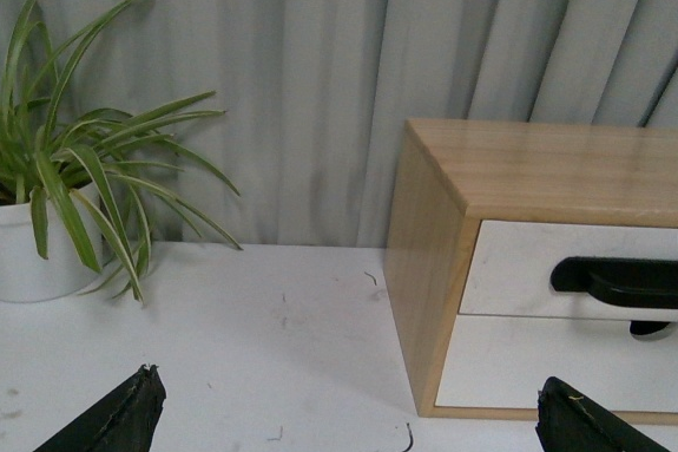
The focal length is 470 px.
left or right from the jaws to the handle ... Right.
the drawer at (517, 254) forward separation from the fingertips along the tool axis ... 22.1 cm.
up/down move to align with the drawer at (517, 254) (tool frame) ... Down 8.7 cm.
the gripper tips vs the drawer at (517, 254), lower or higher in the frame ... Lower.
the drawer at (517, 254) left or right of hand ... Right.
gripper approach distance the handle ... 20.0 cm.
